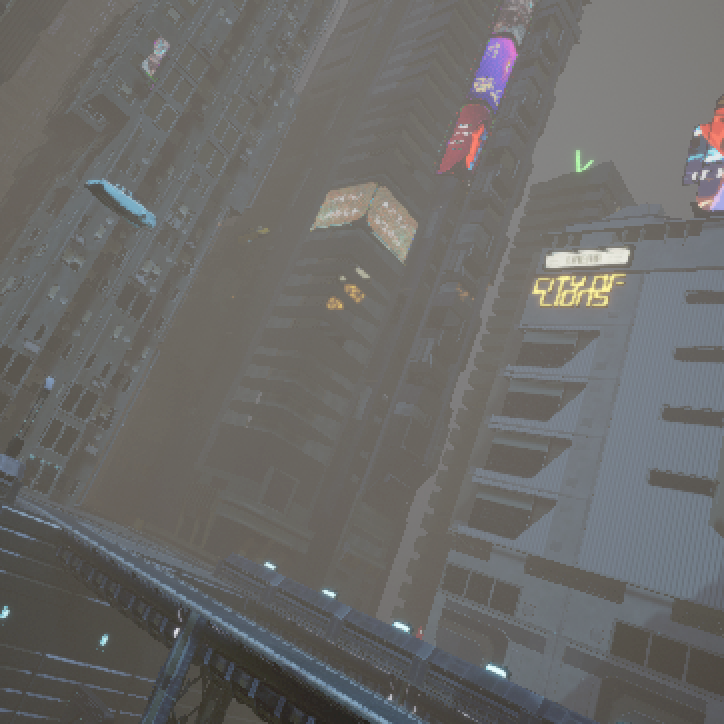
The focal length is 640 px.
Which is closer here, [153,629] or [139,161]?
[153,629]

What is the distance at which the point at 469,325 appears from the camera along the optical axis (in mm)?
76983

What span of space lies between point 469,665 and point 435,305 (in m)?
47.7

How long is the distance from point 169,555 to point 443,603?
28516mm

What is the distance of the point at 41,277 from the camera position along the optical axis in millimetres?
44759

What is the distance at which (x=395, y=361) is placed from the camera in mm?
72698

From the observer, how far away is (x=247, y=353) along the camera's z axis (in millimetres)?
71858

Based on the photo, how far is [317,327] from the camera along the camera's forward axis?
68561 millimetres

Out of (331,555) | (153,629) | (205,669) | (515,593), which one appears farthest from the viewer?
(331,555)

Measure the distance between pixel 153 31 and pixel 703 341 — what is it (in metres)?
56.0

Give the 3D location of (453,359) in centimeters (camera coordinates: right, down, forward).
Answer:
(1007, -58, 7491)

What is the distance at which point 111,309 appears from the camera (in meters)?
49.0

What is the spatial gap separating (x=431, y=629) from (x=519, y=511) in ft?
45.5

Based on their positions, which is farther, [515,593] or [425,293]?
[425,293]

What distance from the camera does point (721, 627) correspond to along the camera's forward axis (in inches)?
2105

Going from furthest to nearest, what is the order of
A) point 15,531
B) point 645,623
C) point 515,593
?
point 515,593
point 645,623
point 15,531

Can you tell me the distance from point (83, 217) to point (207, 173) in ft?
41.7

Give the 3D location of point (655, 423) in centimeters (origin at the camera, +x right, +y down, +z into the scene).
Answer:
(2560, 514, 6039)

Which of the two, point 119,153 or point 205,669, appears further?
point 119,153

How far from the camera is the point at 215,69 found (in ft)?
185

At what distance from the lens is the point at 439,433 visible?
7279 cm

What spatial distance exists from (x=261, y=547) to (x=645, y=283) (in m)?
46.4

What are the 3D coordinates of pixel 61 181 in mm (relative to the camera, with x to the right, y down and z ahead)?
(-27521, -16550, 54814)
